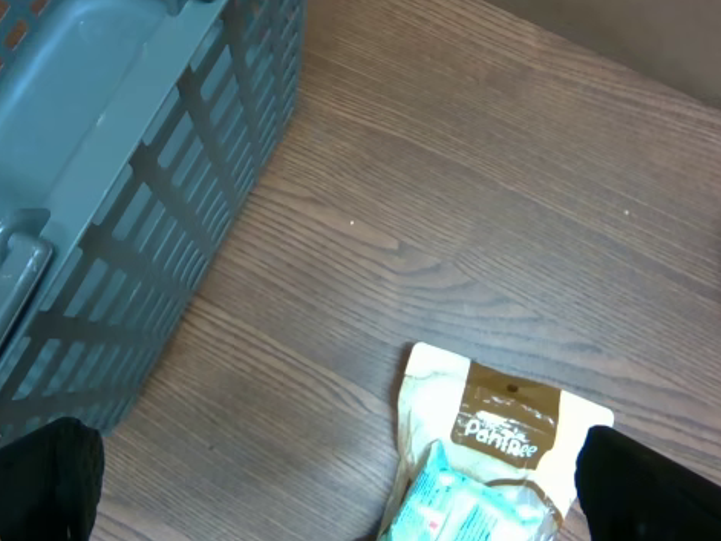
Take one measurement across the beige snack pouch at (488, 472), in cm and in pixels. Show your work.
Real span ≈ 12.8 cm
Edge pixels: (398, 442), (571, 501)
Apparent span = sqrt((571 - 398)^2 + (501 - 442)^2) = 183 px
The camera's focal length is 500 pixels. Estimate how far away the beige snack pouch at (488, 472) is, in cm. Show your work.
Distance from the camera = focal length * real span / apparent span = 500 * 12.8 / 183 = 35.0 cm
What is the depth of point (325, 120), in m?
0.446
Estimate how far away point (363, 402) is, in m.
0.396
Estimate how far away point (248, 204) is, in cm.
43.0
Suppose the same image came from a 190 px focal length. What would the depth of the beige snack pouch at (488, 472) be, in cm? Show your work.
Distance from the camera = focal length * real span / apparent span = 190 * 12.8 / 183 = 13.3 cm
